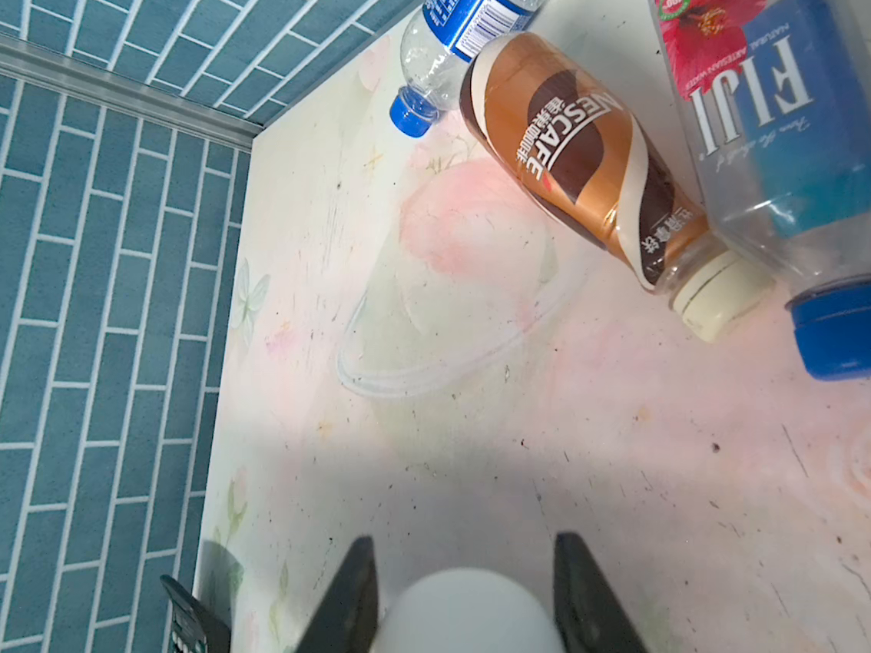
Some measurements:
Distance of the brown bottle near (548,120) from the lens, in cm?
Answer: around 22.7 cm
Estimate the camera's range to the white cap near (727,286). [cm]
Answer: around 18.8 cm
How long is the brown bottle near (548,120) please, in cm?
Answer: around 16.1 cm
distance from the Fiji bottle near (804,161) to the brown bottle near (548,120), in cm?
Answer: around 10.1 cm
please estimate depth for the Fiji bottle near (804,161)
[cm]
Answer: around 15.3 cm
